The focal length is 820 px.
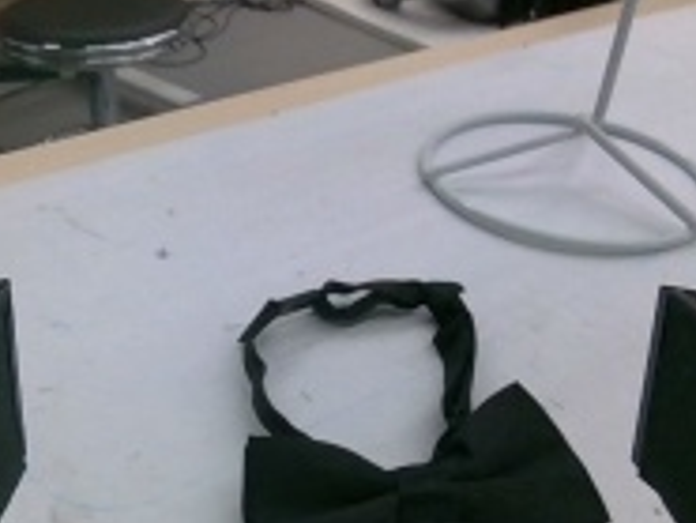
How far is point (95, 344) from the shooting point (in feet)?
0.939

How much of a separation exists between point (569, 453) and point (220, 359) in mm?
118

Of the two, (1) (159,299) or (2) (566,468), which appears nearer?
(2) (566,468)

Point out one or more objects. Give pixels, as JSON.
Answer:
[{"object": "bow tie", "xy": [411, 468]}]

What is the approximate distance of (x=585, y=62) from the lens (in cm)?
54.6

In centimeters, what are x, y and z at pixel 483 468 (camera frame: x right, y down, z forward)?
(3.7, 5.8, 23.2)

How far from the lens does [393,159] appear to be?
42.0 cm

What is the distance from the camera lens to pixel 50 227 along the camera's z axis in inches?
13.66

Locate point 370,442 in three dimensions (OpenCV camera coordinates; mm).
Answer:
(6, 57, 258)

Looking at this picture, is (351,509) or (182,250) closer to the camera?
(351,509)

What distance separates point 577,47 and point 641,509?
0.397 metres

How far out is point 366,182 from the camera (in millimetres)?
399

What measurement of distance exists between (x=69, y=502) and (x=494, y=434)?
12.5 centimetres

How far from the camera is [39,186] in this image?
1.237 ft

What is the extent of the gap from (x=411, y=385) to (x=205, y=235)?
0.399 feet

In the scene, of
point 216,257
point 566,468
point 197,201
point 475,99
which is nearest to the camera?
point 566,468

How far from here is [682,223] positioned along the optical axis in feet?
1.263

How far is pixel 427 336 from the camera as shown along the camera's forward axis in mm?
304
